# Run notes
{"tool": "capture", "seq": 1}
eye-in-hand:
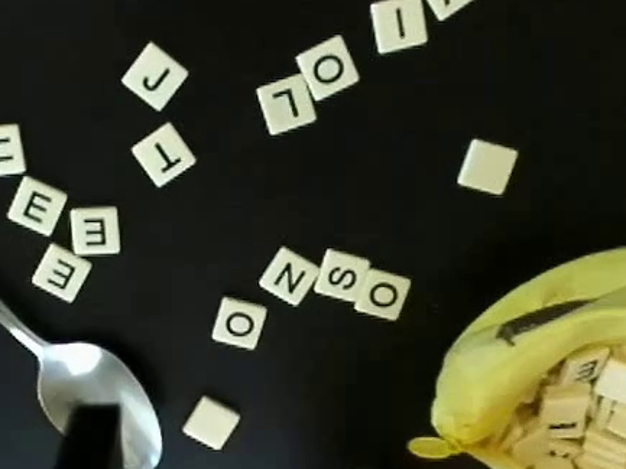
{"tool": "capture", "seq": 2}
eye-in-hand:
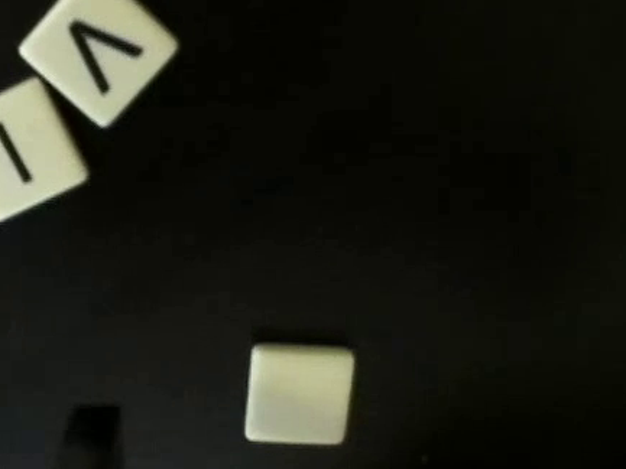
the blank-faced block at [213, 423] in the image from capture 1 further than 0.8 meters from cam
No

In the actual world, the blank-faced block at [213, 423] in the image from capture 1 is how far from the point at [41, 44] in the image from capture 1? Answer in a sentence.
The blank-faced block at [213, 423] in the image from capture 1 and the point at [41, 44] in the image from capture 1 sit about 0.175 meters from each other.

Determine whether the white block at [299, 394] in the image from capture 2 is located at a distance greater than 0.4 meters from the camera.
No

